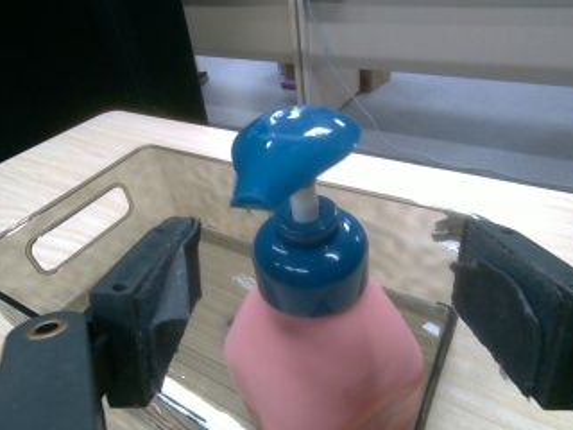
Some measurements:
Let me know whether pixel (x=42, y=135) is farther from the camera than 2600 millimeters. no
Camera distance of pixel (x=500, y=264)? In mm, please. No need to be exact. 81 millimeters
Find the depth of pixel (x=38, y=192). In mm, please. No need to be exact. 436 millimeters
